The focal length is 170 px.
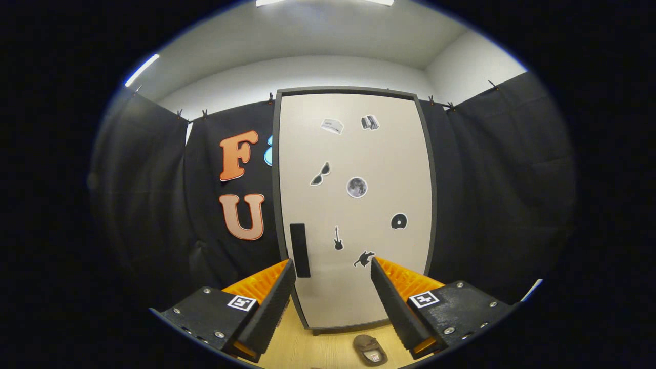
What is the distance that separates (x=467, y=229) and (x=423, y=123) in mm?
1081

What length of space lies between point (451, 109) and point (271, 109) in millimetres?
1387

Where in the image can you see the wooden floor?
(308, 349)

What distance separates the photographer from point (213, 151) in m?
0.92

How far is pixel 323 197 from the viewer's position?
330mm

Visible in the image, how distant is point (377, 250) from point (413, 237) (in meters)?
0.09

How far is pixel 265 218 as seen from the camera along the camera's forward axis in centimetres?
91.7

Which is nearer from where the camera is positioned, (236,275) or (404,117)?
(404,117)

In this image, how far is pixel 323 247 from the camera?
329 mm

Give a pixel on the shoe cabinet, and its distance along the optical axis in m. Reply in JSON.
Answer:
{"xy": [354, 205], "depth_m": 0.333}

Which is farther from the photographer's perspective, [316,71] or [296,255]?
[316,71]

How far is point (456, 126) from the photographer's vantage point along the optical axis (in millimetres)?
934

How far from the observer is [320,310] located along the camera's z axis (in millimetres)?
329

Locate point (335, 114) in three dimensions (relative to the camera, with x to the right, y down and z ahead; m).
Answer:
(0.008, -0.194, 0.332)

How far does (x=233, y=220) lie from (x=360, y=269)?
35.14 inches

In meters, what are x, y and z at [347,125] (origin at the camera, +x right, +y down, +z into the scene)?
(0.034, -0.162, 0.333)

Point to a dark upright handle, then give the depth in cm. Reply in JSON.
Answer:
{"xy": [299, 250], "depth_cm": 32.5}

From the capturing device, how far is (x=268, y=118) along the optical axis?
94.8cm

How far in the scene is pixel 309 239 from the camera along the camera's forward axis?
1.074 feet
